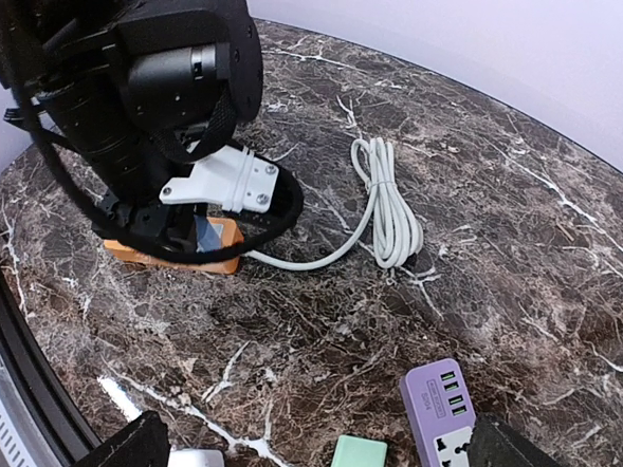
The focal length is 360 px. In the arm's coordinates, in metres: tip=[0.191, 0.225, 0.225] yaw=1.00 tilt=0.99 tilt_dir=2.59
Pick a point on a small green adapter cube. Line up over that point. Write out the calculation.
Small green adapter cube: pixel (358, 464)
Going straight down, the gripper lands at: (327, 449)
Gap right in the picture ≈ 0.024 m
Gap up in the picture ≈ -0.013 m
Picture right, in the arm's axes = (cos(yaw), sin(yaw)) = (cos(1.00), sin(1.00)) = (0.540, 0.841)
Picture up, in the arm's axes = (-sin(yaw), cos(yaw)) = (-0.841, 0.540)
Move = gap right · picture right + gap up · picture up = 0.024 · (0.540, 0.841) + (-0.013) · (-0.841, 0.540) = (0.024, 0.013) m
New position = tip + move = (0.191, 0.225) + (0.024, 0.013) = (0.215, 0.238) m
Distance to move = √(0.024² + 0.013²) = 0.027 m
Already lined up (within 0.02 m)? 0.027 ≥ 0.02, so no
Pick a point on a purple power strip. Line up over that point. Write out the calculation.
Purple power strip: pixel (438, 404)
Going straight down, the gripper lands at: (327, 449)
Gap right in the picture ≈ 0.090 m
Gap up in the picture ≈ 0.032 m
Picture right, in the arm's axes = (cos(yaw), sin(yaw)) = (cos(1.00), sin(1.00)) = (0.540, 0.841)
Picture up, in the arm's axes = (-sin(yaw), cos(yaw)) = (-0.841, 0.540)
Move = gap right · picture right + gap up · picture up = 0.090 · (0.540, 0.841) + 0.032 · (-0.841, 0.540) = (0.022, 0.093) m
New position = tip + move = (0.191, 0.225) + (0.022, 0.093) = (0.213, 0.318) m
Distance to move = √(0.022² + 0.093²) = 0.096 m
Already lined up (within 0.02 m)? 0.096 ≥ 0.02, so no
